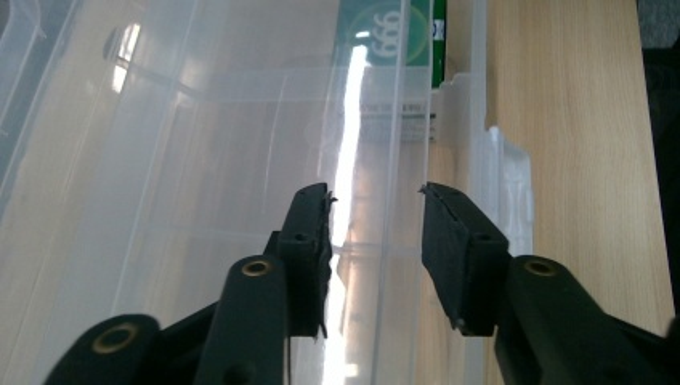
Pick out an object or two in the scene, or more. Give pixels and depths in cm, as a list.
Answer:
- green packet (385, 37): 23.4 cm

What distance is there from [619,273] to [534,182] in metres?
0.08

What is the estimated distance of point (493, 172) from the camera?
0.17 m

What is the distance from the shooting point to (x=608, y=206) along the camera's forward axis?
0.802ft

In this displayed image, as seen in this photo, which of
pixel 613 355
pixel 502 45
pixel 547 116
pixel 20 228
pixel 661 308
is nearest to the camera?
pixel 613 355

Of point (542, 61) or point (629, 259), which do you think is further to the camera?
point (542, 61)

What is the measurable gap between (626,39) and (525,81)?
81 millimetres

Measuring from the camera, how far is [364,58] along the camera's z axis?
0.24 m

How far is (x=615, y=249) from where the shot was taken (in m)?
0.24

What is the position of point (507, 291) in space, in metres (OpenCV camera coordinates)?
(0.034, 0.020, 0.071)

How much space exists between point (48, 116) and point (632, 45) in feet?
1.91

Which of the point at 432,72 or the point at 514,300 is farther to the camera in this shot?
the point at 432,72

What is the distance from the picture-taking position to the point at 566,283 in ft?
0.22

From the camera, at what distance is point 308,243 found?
0.08m

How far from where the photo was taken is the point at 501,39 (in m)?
0.30

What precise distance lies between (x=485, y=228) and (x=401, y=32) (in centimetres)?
18.8

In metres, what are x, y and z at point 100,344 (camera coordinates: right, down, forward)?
(-0.039, 0.025, 0.056)

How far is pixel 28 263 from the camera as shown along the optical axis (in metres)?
0.35
